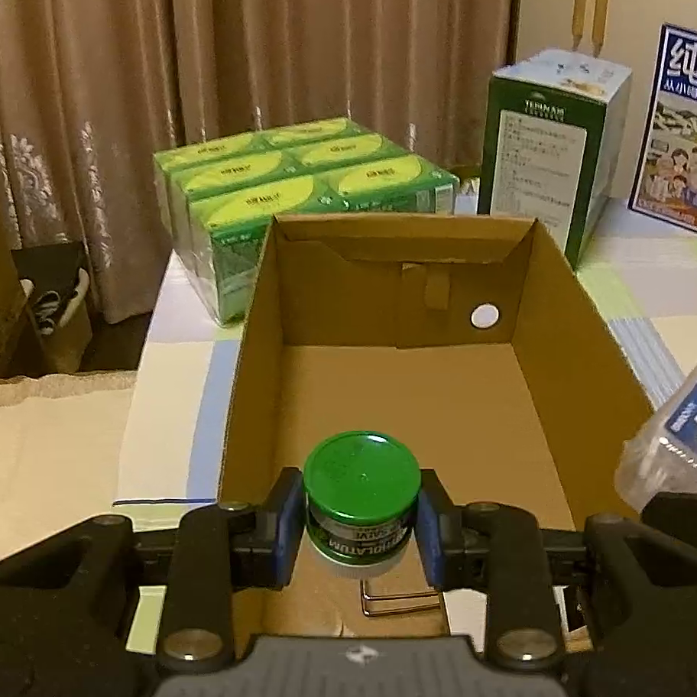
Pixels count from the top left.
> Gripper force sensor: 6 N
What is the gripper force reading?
The gripper force reading is 6 N.
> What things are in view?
There is a small jar in a gripper, an open cardboard box, green packs wrapped together, other cartons, a clear plastic item, a table and curtains.
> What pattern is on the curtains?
The curtains have a pale floral pattern.
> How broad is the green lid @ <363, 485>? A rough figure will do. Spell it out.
Three centimetres.
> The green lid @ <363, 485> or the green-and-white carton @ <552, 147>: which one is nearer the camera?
The green lid.
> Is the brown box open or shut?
The brown box is open at the top.
